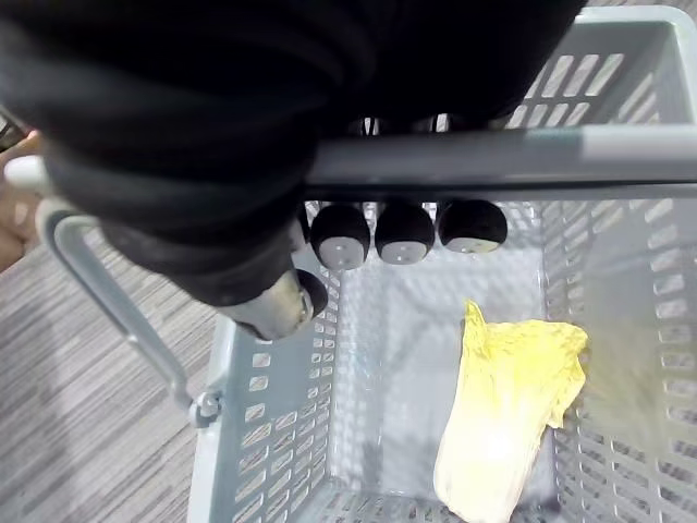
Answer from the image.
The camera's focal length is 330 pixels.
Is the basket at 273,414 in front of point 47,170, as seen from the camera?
nope
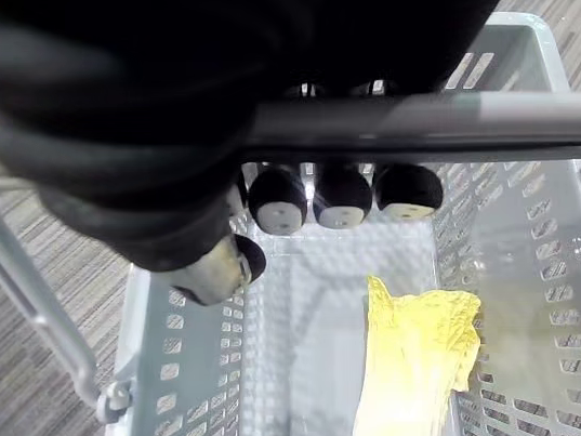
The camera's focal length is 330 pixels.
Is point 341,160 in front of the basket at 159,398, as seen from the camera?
yep
